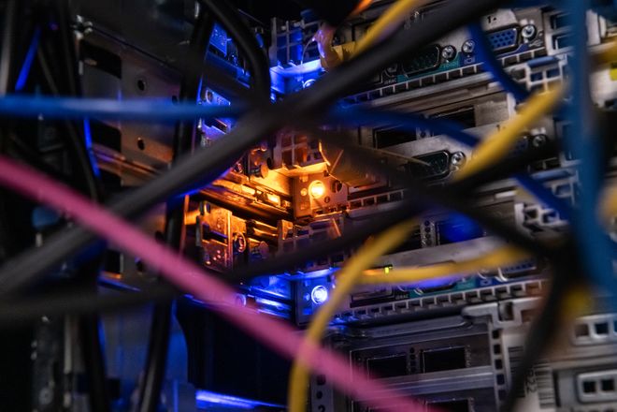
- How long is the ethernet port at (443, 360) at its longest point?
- 17 mm.
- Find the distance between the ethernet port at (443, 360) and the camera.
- 489 mm.
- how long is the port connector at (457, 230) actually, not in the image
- 18 mm.
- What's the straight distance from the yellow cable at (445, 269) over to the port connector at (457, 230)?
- 74 mm.
